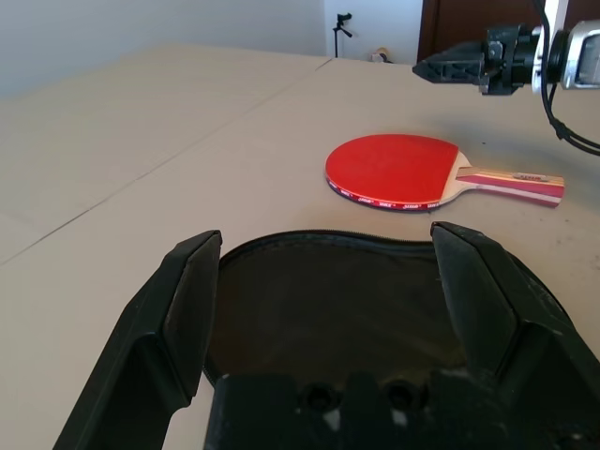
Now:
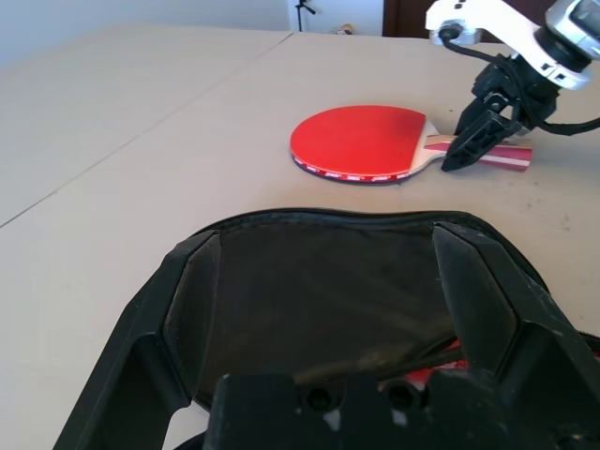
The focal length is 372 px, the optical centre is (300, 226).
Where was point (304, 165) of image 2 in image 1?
[338, 189]
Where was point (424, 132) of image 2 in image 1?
[456, 163]
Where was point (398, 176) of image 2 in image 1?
[429, 205]
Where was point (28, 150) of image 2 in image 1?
[84, 160]
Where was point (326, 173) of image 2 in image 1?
[359, 199]
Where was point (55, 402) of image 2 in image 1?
hidden
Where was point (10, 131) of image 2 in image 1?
[69, 142]
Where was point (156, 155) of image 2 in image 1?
[199, 171]
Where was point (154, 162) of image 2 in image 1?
[197, 178]
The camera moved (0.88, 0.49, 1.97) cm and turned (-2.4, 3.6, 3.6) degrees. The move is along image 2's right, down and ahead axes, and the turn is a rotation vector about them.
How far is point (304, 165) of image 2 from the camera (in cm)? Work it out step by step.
Same point in image 1: (338, 189)
Lens distortion: small
Corrected for the turn = (338, 189) rotated by (2.4, -3.6, -3.6) degrees = (312, 172)
Disparity in x = 312 − 304 = 8 px, too small to triangulate
Depth ≈ 39.6 cm
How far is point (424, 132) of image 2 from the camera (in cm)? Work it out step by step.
Same point in image 1: (456, 163)
Lens distortion: small
Corrected for the turn = (456, 163) rotated by (2.4, -3.6, -3.6) degrees = (426, 140)
Disparity in y = 140 − 132 = 8 px, too small to triangulate
Depth ≈ 41.3 cm
